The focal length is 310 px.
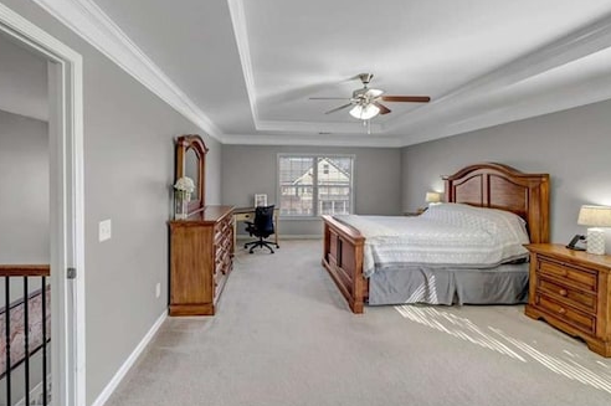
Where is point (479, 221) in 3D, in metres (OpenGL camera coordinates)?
(2.20, -0.22, -4.14)

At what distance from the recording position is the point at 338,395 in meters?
2.21

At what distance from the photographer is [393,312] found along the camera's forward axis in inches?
143

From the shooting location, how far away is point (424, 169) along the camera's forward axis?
6.77 metres

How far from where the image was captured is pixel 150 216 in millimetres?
2779

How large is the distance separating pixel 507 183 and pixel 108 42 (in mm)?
4702

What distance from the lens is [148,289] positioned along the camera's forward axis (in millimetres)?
2758

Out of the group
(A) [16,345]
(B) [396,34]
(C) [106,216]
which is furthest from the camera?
(A) [16,345]

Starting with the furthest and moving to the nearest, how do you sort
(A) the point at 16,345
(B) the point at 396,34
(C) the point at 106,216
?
1. (A) the point at 16,345
2. (B) the point at 396,34
3. (C) the point at 106,216

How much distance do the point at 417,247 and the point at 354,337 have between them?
1.35 meters

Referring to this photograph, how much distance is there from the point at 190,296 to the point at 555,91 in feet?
14.6

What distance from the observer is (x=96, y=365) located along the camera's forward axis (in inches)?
76.8

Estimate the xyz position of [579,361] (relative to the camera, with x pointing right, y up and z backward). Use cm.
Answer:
(218, -125, -274)

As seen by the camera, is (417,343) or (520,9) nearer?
(520,9)

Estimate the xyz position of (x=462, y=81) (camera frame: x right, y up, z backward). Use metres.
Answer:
(1.87, 1.47, -3.76)

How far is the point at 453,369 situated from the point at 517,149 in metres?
3.08

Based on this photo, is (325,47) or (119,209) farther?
(325,47)

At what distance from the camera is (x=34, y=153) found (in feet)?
12.0

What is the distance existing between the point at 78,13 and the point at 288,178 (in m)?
6.04

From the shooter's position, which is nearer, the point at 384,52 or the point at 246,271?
the point at 384,52

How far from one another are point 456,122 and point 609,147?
7.72 feet

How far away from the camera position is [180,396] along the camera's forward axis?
2.13m

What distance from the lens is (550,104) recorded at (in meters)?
3.68
